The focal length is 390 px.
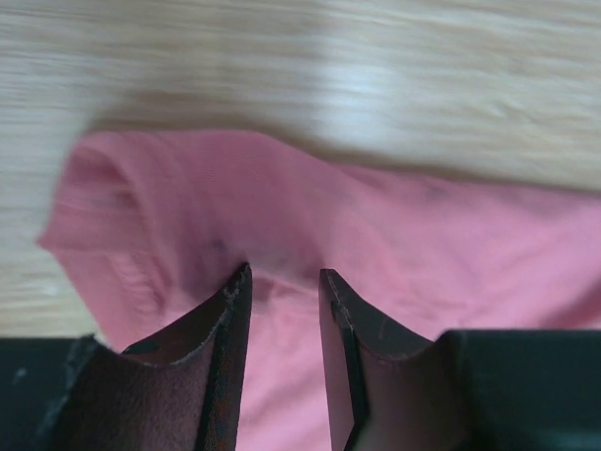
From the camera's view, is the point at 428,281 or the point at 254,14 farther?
the point at 428,281

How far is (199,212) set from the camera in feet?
0.448

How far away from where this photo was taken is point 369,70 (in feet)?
0.419

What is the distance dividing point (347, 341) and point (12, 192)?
0.382 ft

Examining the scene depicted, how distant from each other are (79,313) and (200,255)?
0.058 metres

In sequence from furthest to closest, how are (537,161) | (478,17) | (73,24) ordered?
(537,161)
(478,17)
(73,24)

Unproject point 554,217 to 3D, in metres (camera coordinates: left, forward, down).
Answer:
(-0.113, 0.173, -0.004)

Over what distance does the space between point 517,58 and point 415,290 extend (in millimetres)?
99

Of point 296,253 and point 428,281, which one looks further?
point 428,281

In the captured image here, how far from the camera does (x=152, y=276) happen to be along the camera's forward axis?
0.473 feet

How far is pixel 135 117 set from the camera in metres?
0.119

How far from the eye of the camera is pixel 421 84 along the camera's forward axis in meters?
0.134

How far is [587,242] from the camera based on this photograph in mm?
183

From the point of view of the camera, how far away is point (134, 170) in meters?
0.124

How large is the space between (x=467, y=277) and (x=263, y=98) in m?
0.121

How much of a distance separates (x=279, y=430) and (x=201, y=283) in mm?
104

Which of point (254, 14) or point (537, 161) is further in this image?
point (537, 161)

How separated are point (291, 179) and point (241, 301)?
49 mm

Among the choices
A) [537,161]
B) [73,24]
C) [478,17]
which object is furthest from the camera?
[537,161]

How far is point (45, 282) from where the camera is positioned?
14.3 centimetres

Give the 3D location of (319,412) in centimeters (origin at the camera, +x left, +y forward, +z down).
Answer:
(-1.0, 20.1, 9.8)

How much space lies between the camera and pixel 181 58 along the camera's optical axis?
113mm

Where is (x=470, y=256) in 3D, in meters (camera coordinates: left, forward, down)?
(-0.075, 0.172, 0.014)
